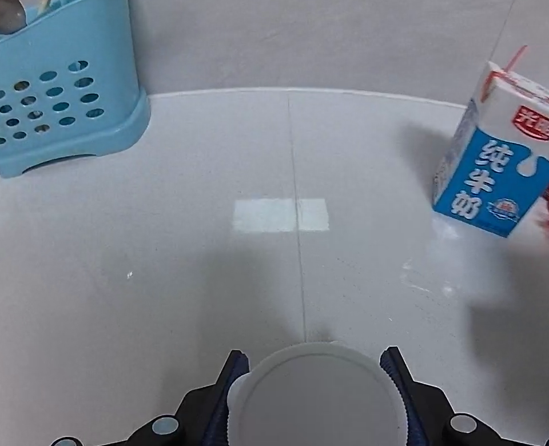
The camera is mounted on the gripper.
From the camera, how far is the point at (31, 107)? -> 21.4 cm
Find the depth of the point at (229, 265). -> 20.2 cm
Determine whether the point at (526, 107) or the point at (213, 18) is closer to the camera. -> The point at (526, 107)
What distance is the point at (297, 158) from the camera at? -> 25.9 cm
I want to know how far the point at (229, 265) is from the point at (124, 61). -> 17.7 cm
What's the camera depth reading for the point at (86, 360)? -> 16.4 cm
